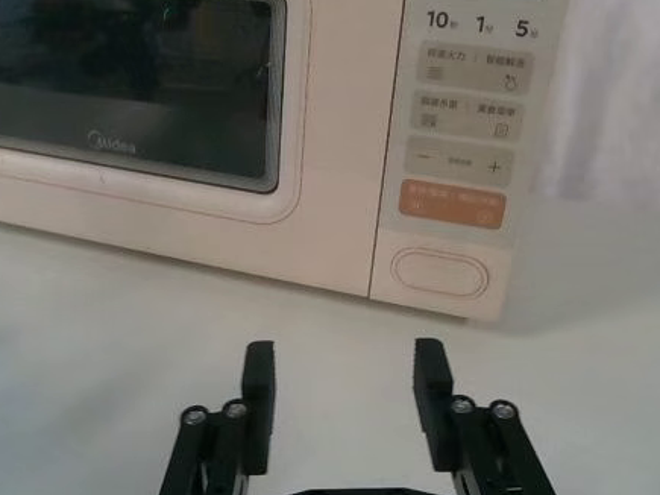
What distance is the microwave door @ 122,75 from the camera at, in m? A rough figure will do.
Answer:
approximately 0.37 meters
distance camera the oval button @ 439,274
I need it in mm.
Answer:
approximately 361 millimeters
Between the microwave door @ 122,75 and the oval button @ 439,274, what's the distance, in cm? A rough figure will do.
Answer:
approximately 23 centimeters
